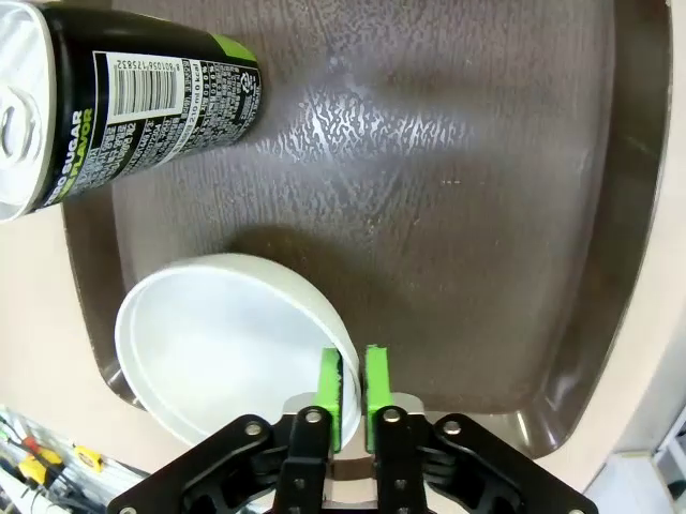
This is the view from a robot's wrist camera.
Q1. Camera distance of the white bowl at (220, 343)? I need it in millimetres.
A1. Approx. 178 mm

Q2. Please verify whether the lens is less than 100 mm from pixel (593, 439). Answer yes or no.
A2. No

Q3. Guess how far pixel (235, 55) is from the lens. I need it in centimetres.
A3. Approx. 12.3 cm

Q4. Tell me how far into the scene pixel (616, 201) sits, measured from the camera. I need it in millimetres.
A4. Approx. 148 mm

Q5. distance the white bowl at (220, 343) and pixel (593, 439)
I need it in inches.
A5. Approx. 9.9 in

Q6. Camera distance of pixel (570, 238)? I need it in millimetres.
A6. Approx. 164 mm

